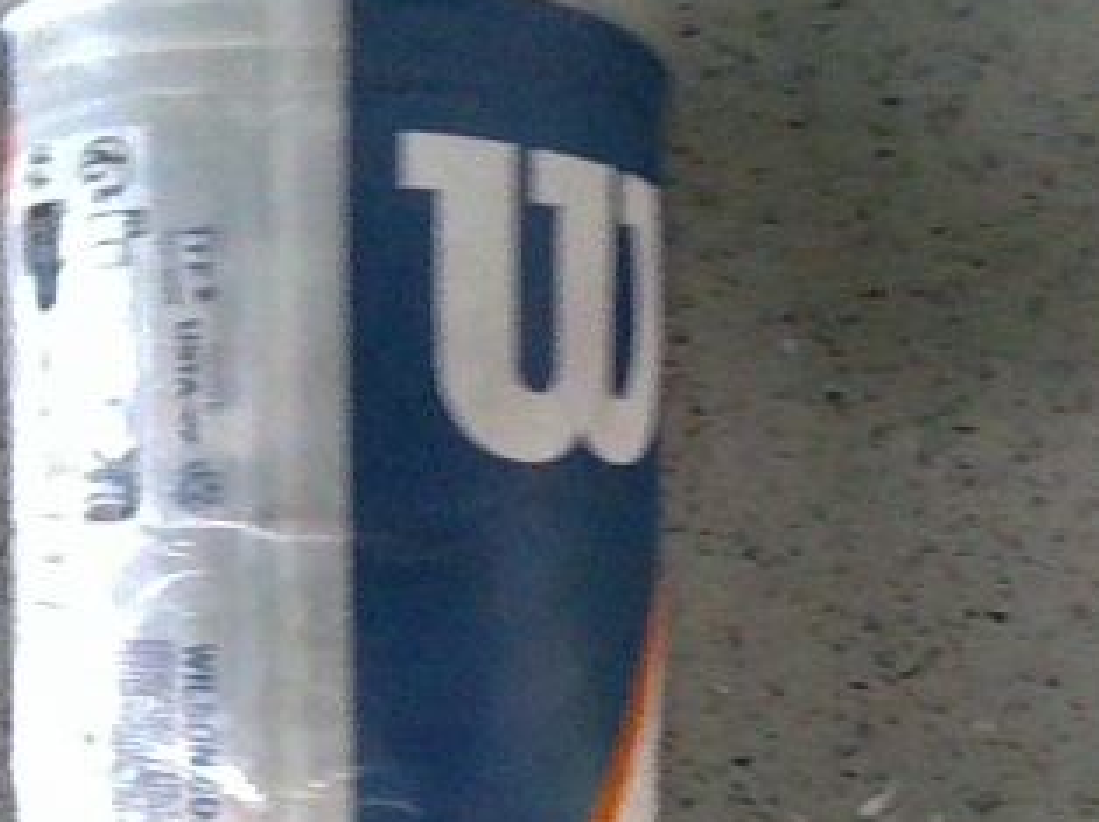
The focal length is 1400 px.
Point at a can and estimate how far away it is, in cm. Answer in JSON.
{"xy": [337, 155], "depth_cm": 12.4}
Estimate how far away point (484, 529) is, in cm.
13.2
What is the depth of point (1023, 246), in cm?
18.7
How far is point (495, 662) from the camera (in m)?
0.13
